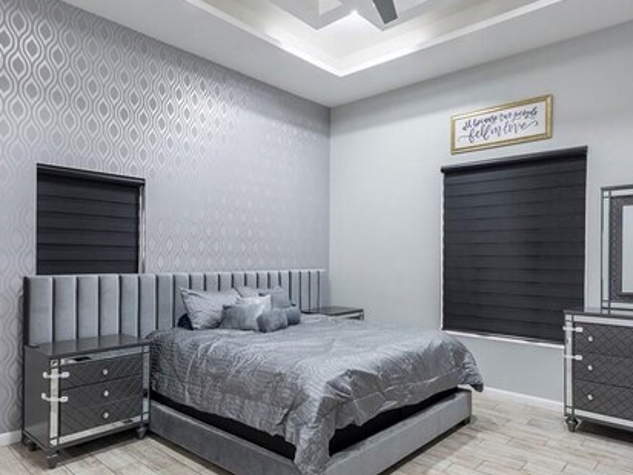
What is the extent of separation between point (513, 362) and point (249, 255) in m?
2.93

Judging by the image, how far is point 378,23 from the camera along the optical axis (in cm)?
424

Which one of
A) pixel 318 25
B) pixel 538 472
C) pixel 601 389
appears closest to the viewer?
pixel 538 472

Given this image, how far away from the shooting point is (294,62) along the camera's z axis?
4.80 meters

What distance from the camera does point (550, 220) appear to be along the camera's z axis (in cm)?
444

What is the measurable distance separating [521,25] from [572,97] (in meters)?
0.82

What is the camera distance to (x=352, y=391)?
2600 mm

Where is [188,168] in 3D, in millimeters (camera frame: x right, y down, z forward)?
(-1256, -665, 4533)

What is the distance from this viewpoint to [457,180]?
5.06 metres

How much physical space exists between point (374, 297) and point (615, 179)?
273 centimetres

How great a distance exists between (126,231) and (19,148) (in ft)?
3.46

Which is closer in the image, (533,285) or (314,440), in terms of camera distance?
(314,440)

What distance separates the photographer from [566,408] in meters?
3.75

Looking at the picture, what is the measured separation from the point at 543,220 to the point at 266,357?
10.1ft

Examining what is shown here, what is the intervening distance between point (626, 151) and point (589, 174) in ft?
1.03

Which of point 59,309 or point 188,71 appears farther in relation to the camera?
point 188,71

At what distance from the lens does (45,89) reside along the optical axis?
140 inches

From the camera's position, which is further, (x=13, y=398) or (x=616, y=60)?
(x=616, y=60)

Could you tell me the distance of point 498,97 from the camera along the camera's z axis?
478cm

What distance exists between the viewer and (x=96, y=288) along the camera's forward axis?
3606 mm

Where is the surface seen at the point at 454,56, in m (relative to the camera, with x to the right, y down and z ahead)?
(1.33, -1.75, 4.69)

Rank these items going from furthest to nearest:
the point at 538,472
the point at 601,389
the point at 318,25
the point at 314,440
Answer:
the point at 318,25 > the point at 601,389 > the point at 538,472 > the point at 314,440

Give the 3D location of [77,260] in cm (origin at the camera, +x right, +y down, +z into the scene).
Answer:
(-199, 20, 380)
